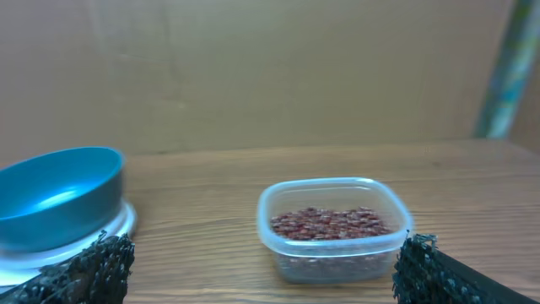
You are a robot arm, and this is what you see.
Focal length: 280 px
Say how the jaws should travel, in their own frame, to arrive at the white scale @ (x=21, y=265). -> 0.272 m to the left, 0.168 m down, 0.146 m forward.
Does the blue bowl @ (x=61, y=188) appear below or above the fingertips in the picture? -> Above.
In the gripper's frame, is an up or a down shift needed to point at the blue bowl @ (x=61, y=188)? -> Down.
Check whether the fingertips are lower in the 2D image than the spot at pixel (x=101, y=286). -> No.
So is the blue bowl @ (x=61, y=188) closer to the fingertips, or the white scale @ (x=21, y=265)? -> The white scale.
